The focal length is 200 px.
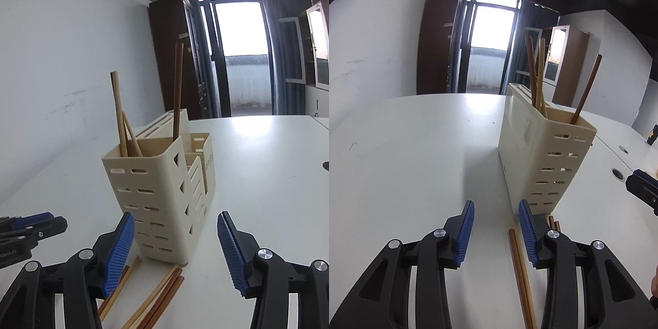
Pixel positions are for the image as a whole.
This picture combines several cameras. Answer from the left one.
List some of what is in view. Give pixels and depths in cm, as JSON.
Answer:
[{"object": "cream slotted utensil holder", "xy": [167, 192], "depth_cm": 18.1}]

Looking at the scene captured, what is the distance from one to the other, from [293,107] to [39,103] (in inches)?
117.11

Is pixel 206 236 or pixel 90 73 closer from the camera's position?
pixel 206 236

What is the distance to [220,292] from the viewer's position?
180 mm

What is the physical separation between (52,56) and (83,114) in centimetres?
38.9

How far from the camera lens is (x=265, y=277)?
59 mm

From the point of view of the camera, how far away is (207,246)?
247mm

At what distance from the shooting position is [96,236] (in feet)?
1.011

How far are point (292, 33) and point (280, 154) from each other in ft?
8.646

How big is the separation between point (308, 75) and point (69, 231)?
111.19 inches

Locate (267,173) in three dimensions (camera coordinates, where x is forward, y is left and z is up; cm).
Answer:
(36.6, -21.5, -1.7)

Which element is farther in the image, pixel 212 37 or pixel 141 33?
pixel 212 37

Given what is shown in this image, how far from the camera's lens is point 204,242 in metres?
0.254

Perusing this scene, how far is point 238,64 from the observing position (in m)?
2.575

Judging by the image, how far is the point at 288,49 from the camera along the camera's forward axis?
1945 mm

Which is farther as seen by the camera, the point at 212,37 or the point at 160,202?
the point at 212,37

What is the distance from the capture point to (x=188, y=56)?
1.835 m

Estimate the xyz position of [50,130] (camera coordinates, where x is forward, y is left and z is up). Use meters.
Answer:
(0.807, 0.548, 0.166)
